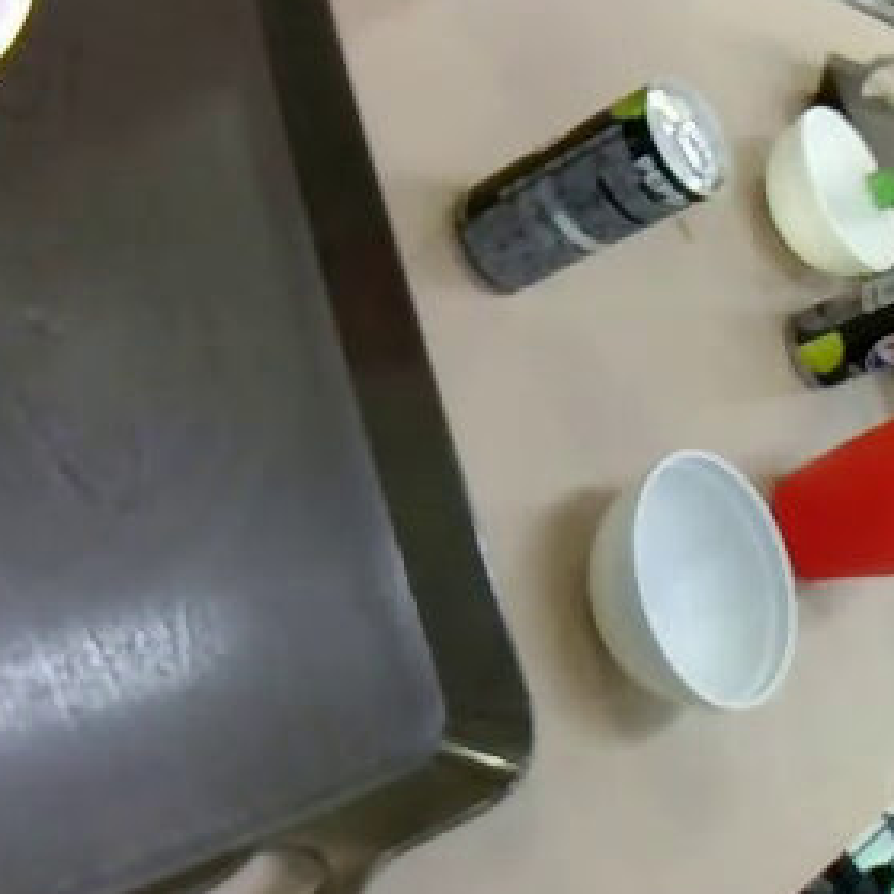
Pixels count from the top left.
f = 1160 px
Of the tray at (59, 587) and the dark can at (642, 161), which sits deeper in the scene? dark can
Would you say the dark can at (642, 161) is wider than 9.1 cm? True or false? false
Can you estimate how far the dark can at (642, 161) is from the tray at (59, 587)? Give it in cm. Just the number. 25.2
